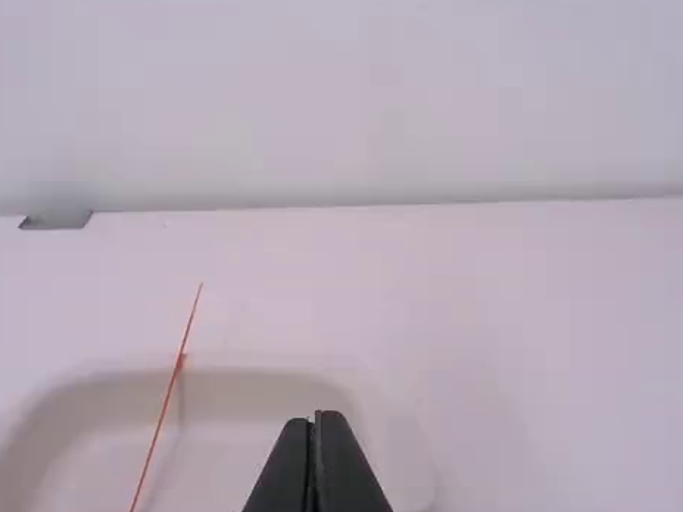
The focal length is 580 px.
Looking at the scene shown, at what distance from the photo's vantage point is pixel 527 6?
0.51 meters

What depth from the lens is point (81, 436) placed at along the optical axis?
1.067 ft

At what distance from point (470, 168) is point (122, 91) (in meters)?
0.35

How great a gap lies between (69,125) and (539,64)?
0.45 meters

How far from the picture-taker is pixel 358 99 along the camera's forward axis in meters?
0.55

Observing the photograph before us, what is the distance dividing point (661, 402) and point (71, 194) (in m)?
0.54

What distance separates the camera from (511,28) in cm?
52.1

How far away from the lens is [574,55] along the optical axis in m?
0.54

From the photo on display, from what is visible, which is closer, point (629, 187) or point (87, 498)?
point (87, 498)

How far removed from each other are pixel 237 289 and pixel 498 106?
306 millimetres

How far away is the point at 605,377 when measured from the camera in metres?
0.38

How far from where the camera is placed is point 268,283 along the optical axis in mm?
467

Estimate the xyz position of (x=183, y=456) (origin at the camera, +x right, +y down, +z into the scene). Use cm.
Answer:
(-8.9, 11.3, 32.3)

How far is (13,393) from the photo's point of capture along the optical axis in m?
0.36

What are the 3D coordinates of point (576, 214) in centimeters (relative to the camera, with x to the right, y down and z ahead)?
(22.8, -4.1, 57.2)

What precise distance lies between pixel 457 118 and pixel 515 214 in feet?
0.36

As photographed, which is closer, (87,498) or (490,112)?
(87,498)

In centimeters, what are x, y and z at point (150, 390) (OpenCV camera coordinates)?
(-11.1, 7.8, 33.3)

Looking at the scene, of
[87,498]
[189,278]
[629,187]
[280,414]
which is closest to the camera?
[87,498]

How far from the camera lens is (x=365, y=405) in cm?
31.1

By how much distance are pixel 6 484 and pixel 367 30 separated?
43.6cm

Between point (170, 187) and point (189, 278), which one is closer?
point (189, 278)

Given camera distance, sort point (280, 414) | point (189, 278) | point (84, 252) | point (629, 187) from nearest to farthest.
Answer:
point (280, 414)
point (189, 278)
point (84, 252)
point (629, 187)
